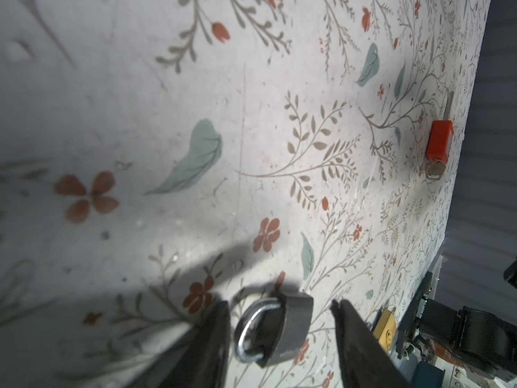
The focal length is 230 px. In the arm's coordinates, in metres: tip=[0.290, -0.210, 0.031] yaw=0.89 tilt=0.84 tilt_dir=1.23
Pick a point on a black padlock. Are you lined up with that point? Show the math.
Black padlock: at (283, 312)
Going straight down, the gripper lands at: (249, 293)
Error right in the image: about 0.011 m
Error up in the image: about -0.010 m
Image right, in the arm's axes = (cos(yaw), sin(yaw)) = (cos(0.89), sin(0.89)) = (0.629, 0.777)
Image up, in the arm's axes = (-sin(yaw), cos(yaw)) = (-0.777, 0.629)
Move = error right * image right + error up * image up = 0.011 * (0.629, 0.777) + (-0.010) * (-0.777, 0.629) = (0.015, 0.002) m
New position = tip + move = (0.290, -0.210) + (0.015, 0.002) = (0.305, -0.208) m
Length of the move = sqrt(0.015^2 + 0.002^2) = 0.015 m
Lined up (within 0.02 m)? 0.015 < 0.02, so yes
